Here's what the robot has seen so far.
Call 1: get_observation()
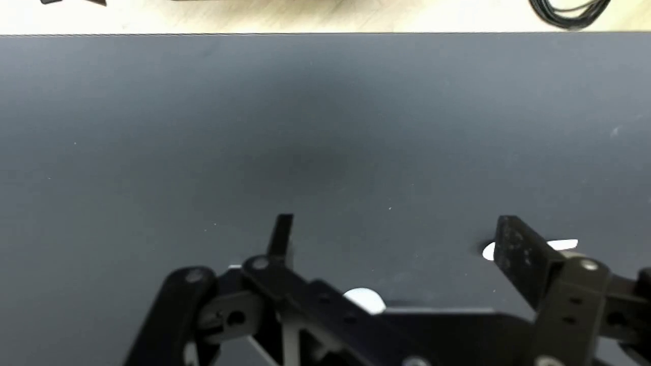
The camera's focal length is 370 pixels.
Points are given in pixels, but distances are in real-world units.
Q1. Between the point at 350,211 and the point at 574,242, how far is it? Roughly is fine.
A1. Roughly 13 inches.

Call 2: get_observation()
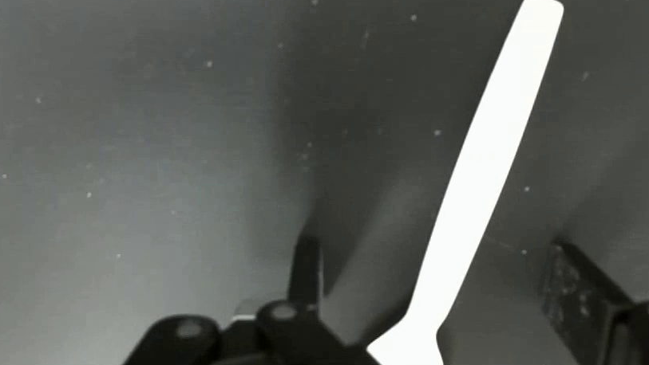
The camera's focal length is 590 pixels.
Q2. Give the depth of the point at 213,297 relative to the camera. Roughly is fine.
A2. I'd estimate 7 inches.

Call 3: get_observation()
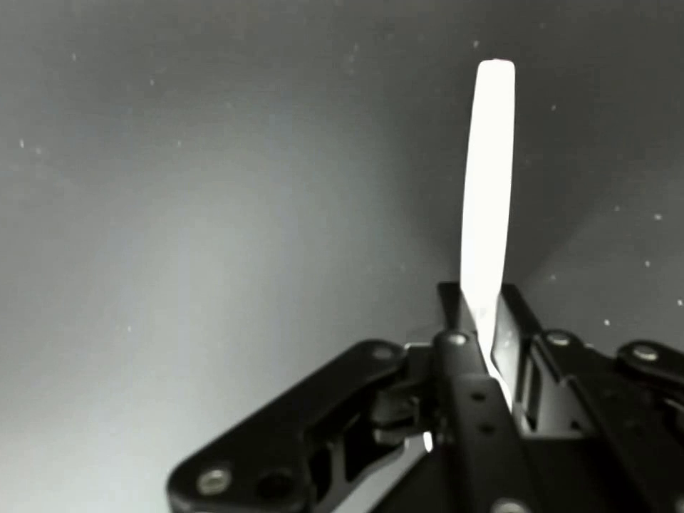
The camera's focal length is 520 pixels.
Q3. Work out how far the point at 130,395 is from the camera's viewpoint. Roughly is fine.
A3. Somewhere near 9 inches.

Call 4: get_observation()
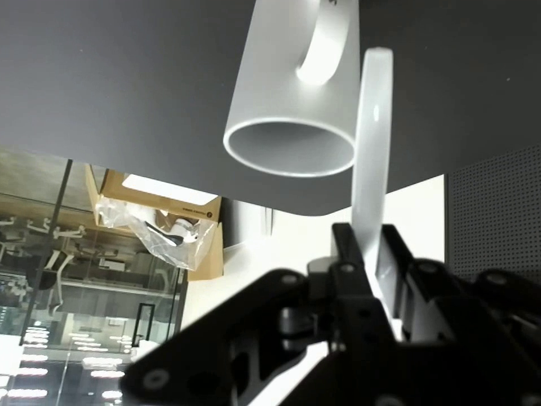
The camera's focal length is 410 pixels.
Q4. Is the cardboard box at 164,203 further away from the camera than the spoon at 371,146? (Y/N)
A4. Y

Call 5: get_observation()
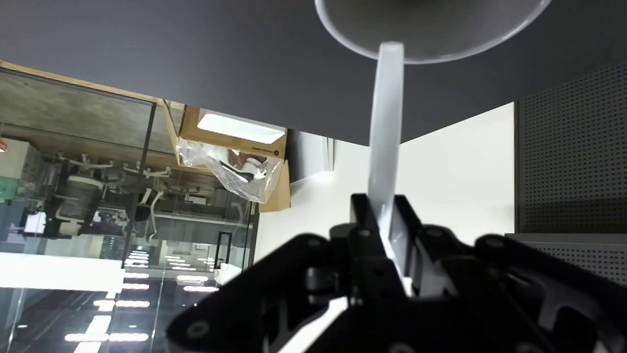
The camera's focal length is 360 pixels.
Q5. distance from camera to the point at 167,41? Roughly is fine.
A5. About 17 inches from the camera.

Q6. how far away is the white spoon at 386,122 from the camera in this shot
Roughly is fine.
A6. Maybe 6 inches.

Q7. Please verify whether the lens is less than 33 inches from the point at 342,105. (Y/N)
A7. Y

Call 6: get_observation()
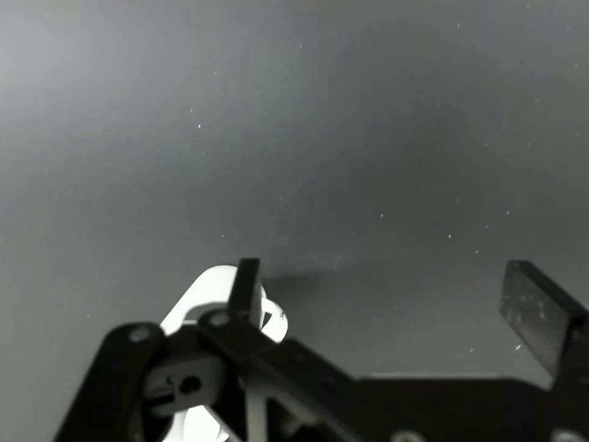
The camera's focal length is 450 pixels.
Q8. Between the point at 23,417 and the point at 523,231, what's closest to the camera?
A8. The point at 523,231 is the nearer one.

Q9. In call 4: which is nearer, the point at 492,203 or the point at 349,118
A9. I'd say the point at 349,118.

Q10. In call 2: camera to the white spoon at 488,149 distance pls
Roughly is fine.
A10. It's 6 inches away.

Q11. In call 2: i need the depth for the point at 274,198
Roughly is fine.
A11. Depth: 6 inches.

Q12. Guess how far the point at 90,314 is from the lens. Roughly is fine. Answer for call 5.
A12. Looks like 168 inches.

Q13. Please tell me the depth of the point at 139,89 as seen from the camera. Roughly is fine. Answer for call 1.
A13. Approximately 16 inches.

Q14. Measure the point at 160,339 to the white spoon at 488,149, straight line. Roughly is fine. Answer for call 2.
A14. I get 4 inches.

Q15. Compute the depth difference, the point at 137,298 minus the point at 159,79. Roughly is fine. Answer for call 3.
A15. By about 2 inches.

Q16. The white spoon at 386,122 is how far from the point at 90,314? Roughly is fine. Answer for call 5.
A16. Somewhere around 204 inches.

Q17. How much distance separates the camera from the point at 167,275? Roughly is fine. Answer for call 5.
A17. The depth is 180 inches.

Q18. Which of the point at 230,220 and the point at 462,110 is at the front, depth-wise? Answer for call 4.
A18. It's the point at 462,110.

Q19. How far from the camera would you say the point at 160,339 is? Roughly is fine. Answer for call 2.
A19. Close to 4 inches.

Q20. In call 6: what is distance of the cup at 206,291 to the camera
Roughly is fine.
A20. 15 inches.

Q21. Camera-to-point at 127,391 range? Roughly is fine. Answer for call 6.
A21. Estimated at 4 inches.

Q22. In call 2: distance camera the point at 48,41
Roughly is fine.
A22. About 6 inches from the camera.

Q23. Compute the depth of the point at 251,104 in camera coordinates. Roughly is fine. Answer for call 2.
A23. It's about 6 inches away.

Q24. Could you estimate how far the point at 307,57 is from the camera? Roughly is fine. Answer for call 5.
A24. Somewhere near 17 inches.

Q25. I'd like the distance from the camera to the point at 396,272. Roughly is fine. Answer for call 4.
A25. Around 5 inches.

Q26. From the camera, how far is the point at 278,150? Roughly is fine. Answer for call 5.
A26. 79 inches, roughly.

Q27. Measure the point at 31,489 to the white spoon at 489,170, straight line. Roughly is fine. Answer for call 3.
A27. Estimated: 11 inches.

